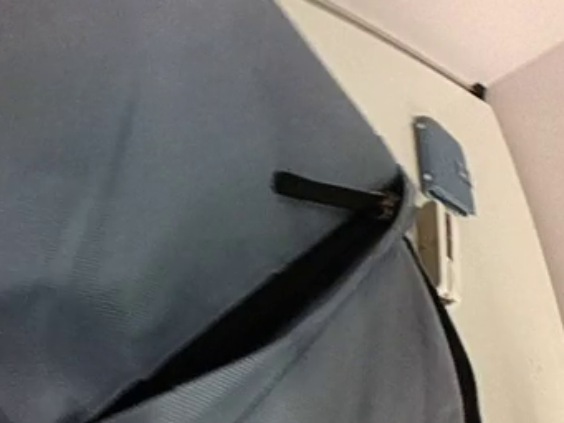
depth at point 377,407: 27.6 cm.
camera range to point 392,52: 68.7 cm.
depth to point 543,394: 62.0 cm.
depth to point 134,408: 15.9 cm.
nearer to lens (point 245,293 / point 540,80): Point 245,293.
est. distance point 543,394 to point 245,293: 56.6 cm.
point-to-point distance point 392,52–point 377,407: 51.8 cm.
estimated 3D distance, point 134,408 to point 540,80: 88.5 cm.
